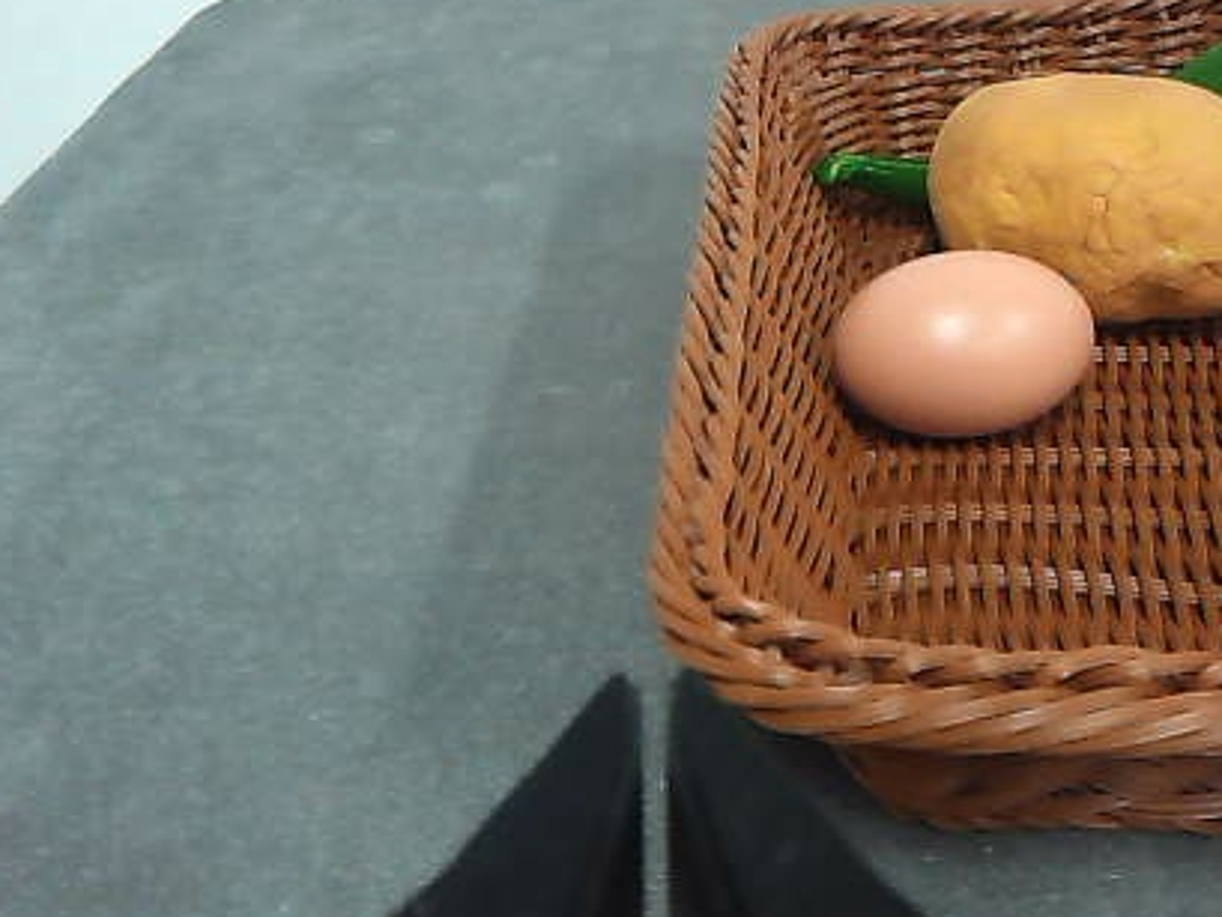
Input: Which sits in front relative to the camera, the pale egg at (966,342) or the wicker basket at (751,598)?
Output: wicker basket
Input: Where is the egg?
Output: The egg is in the woven basket, in front of the potato-like item.
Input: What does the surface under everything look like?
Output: It is a plain grey surface with a slightly mottled look.
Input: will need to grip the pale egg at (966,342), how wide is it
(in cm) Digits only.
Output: 6.0
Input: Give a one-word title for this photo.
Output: Basket
